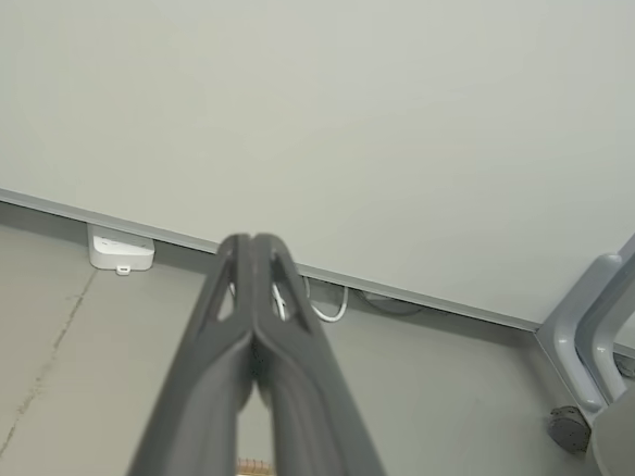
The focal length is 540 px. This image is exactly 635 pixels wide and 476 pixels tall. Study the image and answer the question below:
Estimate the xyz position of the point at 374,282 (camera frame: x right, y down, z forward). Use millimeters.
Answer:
(89, 68, 854)

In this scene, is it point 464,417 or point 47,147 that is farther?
point 464,417

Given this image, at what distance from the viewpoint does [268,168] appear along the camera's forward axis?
2.367 ft

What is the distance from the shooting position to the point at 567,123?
710 millimetres

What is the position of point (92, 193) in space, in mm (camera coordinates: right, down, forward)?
(-317, -62, 727)

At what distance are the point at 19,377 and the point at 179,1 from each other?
475 mm

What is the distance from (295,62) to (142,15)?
0.19m

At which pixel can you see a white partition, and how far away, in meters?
(332, 55), 0.636 meters

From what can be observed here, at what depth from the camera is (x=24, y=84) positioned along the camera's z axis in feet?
2.06

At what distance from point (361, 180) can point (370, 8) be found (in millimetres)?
229

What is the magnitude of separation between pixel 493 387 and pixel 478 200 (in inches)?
12.40

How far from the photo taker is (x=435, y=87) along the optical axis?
0.67 meters

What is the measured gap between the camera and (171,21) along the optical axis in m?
0.60

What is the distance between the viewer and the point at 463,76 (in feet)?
2.17

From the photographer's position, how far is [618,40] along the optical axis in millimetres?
649

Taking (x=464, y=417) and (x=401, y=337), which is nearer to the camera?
(x=464, y=417)

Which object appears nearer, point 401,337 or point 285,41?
point 285,41

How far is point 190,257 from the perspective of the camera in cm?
86.7
